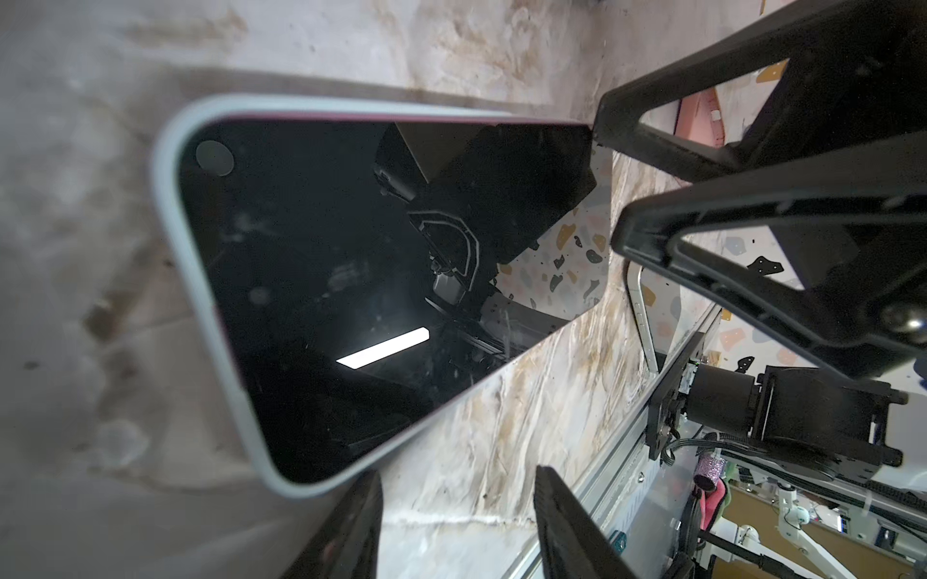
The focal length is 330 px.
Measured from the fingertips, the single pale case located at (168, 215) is 89 mm away.
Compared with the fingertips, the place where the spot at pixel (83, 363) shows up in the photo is higher.
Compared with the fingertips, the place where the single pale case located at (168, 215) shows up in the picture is higher.
